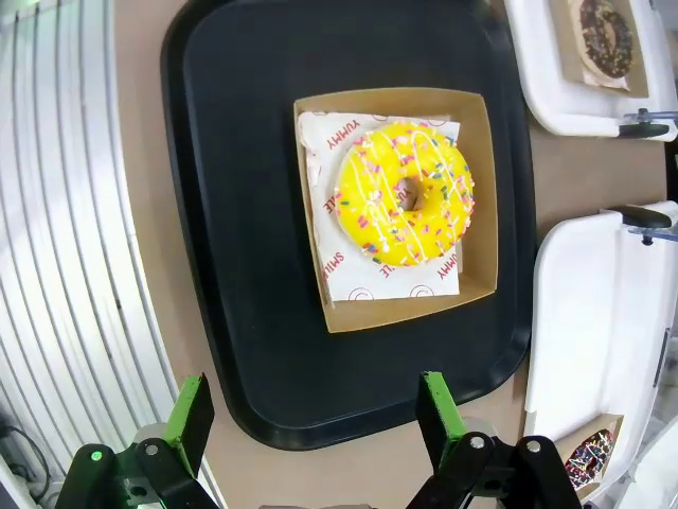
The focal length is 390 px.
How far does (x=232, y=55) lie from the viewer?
22.8 centimetres

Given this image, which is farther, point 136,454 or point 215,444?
point 215,444

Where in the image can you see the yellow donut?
(403, 193)

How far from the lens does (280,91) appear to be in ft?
0.78

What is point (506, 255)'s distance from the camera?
0.855 feet

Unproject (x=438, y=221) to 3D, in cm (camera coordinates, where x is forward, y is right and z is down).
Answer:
(23.8, 6.7, -2.9)

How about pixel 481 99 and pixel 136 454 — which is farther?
pixel 481 99

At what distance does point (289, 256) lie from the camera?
25.6cm

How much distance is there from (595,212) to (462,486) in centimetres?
30.3

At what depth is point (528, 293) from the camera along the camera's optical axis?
269 millimetres

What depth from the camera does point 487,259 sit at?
0.834 ft

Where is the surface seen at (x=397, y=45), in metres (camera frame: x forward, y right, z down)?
(0.232, 0.044, -0.151)

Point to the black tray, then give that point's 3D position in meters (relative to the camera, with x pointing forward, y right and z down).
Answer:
(234, 212), at (0.248, -0.065, -0.036)

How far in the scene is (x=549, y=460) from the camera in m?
0.08

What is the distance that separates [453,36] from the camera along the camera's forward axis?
0.23m

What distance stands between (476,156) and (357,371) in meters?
0.17

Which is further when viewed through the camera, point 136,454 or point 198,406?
point 198,406

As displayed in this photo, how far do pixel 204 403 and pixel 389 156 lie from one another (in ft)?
0.58

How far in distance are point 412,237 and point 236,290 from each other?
0.12 m
